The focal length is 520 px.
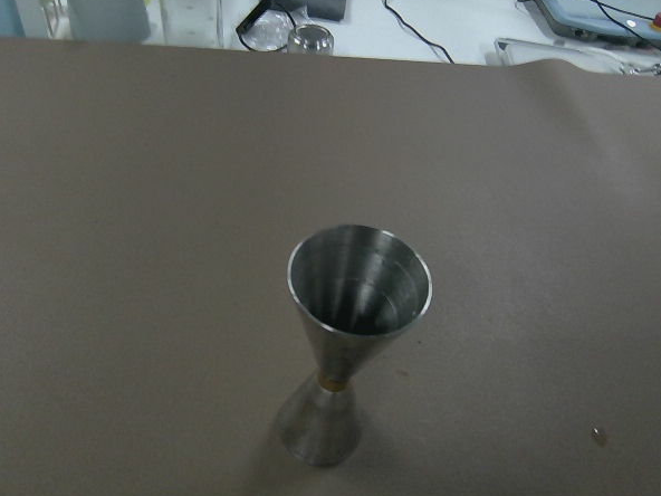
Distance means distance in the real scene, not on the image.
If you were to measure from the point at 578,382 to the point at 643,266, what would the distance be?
0.394ft

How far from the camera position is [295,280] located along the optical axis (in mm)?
170

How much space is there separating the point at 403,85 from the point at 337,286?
1.070 ft

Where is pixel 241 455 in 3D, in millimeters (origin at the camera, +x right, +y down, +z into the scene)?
(-41, 96, 239)

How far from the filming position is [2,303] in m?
0.277

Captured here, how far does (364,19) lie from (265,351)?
65.6 centimetres

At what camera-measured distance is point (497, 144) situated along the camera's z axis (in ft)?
1.406

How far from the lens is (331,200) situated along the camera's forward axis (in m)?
0.360

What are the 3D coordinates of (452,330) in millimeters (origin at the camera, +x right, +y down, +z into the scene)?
(71, 48, 299)

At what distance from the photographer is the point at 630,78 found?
0.534 meters

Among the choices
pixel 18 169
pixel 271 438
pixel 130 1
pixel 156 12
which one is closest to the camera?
pixel 271 438

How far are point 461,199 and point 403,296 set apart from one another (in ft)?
0.692

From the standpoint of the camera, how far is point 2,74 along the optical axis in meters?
0.412

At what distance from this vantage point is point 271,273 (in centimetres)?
31.2

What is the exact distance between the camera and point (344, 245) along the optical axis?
187mm

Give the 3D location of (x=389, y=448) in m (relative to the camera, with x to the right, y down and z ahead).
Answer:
(0.028, 0.097, 0.249)

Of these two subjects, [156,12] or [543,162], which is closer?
[543,162]

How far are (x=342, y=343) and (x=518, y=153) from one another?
320mm

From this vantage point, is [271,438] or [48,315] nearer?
[271,438]

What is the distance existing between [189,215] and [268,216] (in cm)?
5.0

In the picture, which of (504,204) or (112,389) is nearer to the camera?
(112,389)

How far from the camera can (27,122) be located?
0.377m

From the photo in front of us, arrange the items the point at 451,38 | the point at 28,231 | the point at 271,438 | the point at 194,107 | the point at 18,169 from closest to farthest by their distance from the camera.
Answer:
the point at 271,438
the point at 28,231
the point at 18,169
the point at 194,107
the point at 451,38
